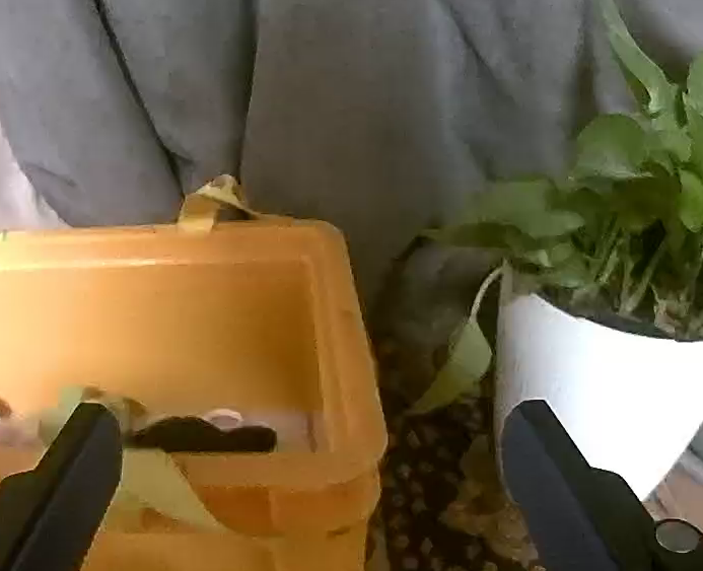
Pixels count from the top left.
[INFO] pixel (347, 160)/pixel (348, 316) farther from lens: pixel (347, 160)
[INFO] true distance pixel (26, 173) to pixel (146, 95) (cm): 16.6
[INFO] camera depth of pixel (424, 290) (cm): 46.0
[INFO] depth of pixel (26, 173) (cm): 45.3
[INFO] pixel (146, 95) depth (cm): 36.2
[INFO] pixel (625, 207) z distance from camera (cm): 26.5
[INFO] estimated depth of pixel (330, 260) (cm): 32.5
